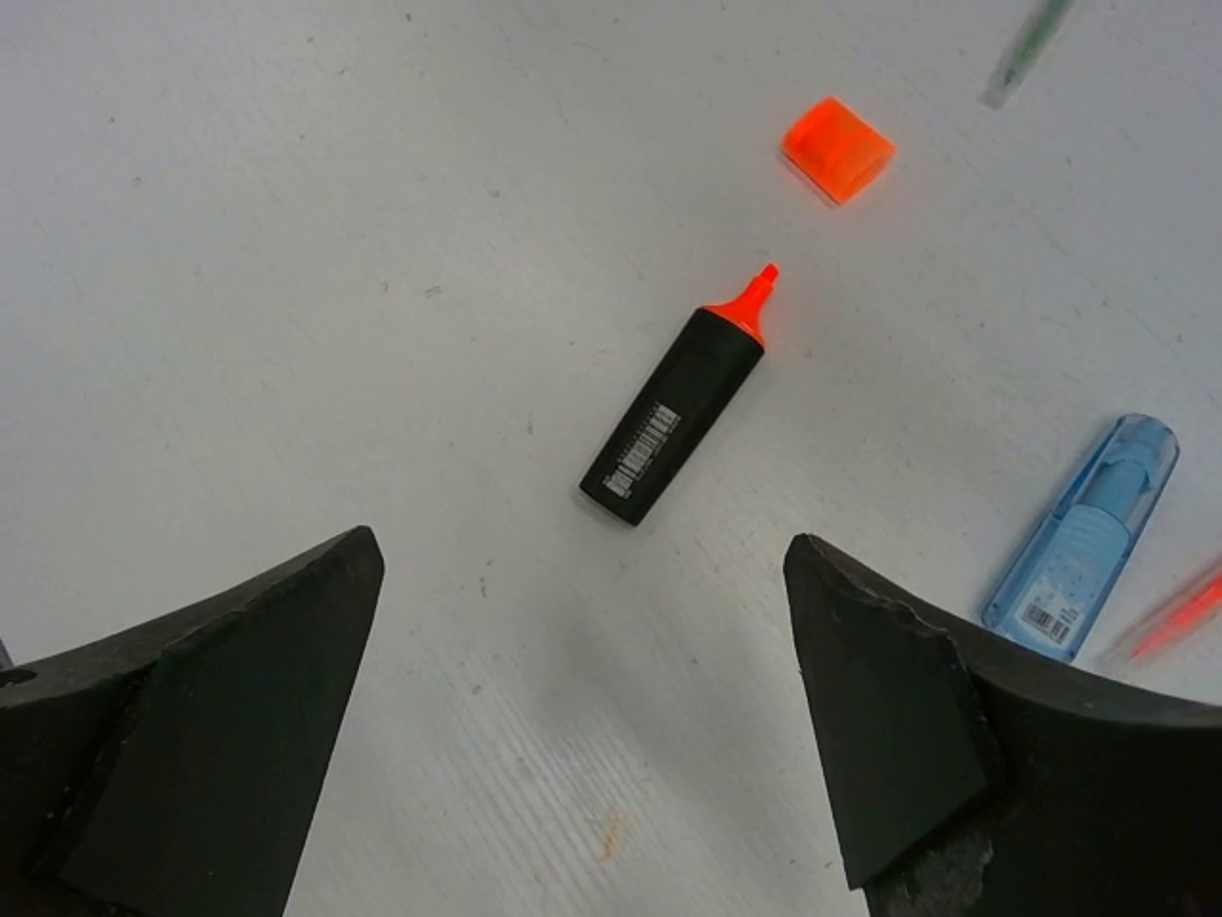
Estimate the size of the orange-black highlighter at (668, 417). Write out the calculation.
True span ≈ 9.9 cm
Opposite edges: (606, 506), (775, 267)
Span in pixels = √((775 − 606)² + (506 − 267)²) = 293 px
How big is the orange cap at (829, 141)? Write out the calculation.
True span ≈ 3.2 cm
Opposite edges: (805, 119), (871, 179)
Span in pixels = √((871 − 805)² + (179 − 119)²) = 89 px
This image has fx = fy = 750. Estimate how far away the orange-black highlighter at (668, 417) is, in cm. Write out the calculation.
Distance from the camera = focal length × true span ÷ span in pixels = 750 × 9.9 ÷ 293 = 25.3 cm
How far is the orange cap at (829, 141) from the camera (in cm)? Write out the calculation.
Distance from the camera = focal length × true span ÷ span in pixels = 750 × 3.2 ÷ 89 = 27.0 cm
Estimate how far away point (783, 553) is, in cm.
24.3
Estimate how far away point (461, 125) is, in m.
0.29
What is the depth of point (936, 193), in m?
0.26
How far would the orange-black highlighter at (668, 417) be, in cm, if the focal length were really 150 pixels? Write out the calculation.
Distance from the camera = focal length × true span ÷ span in pixels = 150 × 9.9 ÷ 293 = 5.1 cm
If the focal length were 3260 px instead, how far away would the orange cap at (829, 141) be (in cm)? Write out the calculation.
Distance from the camera = focal length × true span ÷ span in pixels = 3260 × 3.2 ÷ 89 = 117.2 cm
